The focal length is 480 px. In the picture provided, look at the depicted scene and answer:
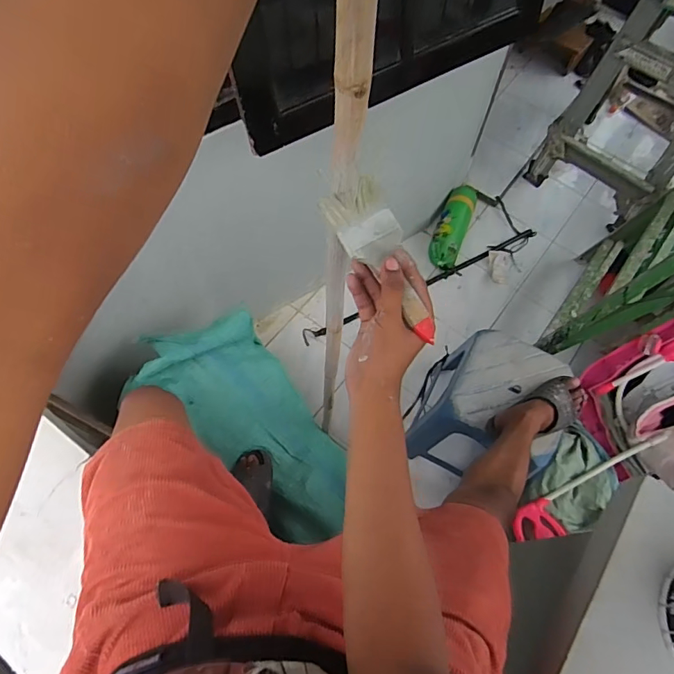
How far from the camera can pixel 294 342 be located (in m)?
1.75

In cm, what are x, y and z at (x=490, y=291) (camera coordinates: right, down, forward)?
(59.3, -17.5, 183.0)

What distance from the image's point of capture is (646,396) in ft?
4.39

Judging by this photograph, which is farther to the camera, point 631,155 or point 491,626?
point 631,155

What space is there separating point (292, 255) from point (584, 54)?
1.82 m

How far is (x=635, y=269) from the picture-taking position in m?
1.28

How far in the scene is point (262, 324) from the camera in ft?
5.55

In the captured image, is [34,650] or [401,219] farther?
[401,219]

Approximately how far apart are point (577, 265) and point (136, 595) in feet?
6.28

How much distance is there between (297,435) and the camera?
3.997 ft

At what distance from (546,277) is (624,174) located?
1.523ft

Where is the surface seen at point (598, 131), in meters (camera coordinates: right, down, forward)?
(1.312, -1.030, 2.383)

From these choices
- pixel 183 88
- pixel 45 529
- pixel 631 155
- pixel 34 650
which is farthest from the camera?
pixel 631 155

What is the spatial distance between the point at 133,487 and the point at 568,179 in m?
2.08

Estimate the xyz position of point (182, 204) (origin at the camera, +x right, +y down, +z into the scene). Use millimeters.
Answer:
(-419, -359, 1289)

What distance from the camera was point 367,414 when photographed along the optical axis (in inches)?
16.94

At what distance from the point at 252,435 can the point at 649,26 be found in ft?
5.60

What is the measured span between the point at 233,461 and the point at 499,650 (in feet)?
2.46

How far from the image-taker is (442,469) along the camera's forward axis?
145.7 cm

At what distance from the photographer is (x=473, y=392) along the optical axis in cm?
120.0

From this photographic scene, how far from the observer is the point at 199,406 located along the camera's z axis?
1147 millimetres

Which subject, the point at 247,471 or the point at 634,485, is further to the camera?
the point at 247,471

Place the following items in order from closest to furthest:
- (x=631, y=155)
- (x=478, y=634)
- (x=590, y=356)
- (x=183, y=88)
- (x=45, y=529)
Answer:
(x=183, y=88), (x=478, y=634), (x=45, y=529), (x=590, y=356), (x=631, y=155)
